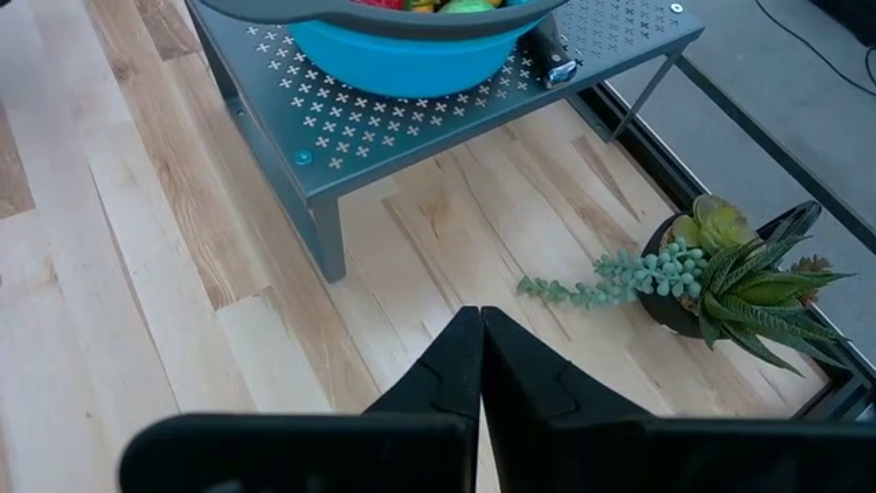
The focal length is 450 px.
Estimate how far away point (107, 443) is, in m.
0.284
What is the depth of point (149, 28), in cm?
44.1
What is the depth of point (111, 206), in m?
0.355
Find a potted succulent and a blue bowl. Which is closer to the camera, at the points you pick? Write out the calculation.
Potted succulent: at (706, 282), depth ≈ 30.0 cm
Blue bowl: at (390, 67), depth ≈ 21.8 cm
Compare the depths: 21.8 < 30.0
Closer to the camera: blue bowl
